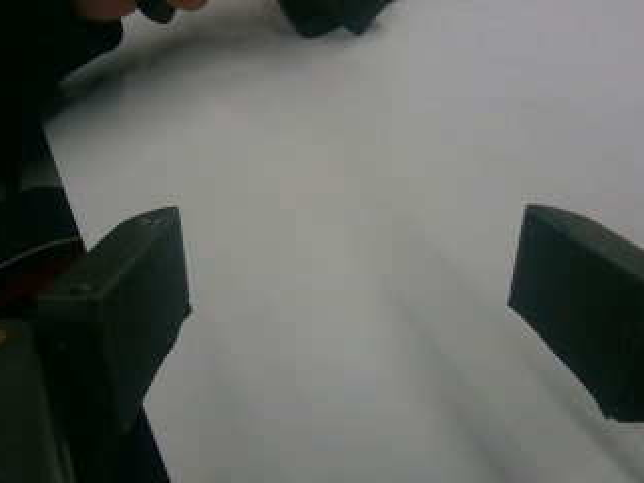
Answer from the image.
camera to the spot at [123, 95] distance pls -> 12.2 inches.
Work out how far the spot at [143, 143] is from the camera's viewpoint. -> 10.9 inches.
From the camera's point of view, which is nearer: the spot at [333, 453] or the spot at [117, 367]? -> The spot at [117, 367].
